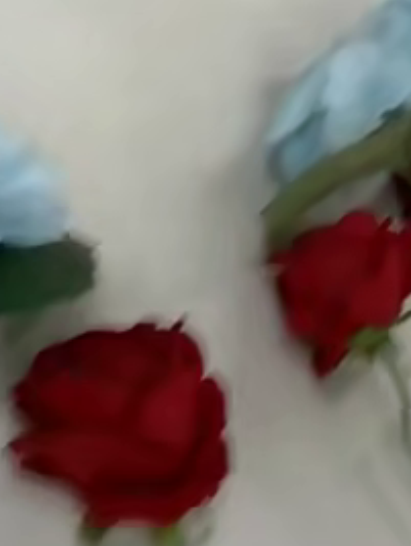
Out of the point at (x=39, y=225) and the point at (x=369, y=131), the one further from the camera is the point at (x=369, y=131).
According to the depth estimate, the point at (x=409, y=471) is 462 mm from the camera.
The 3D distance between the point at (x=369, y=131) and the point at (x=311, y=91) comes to 44 mm.
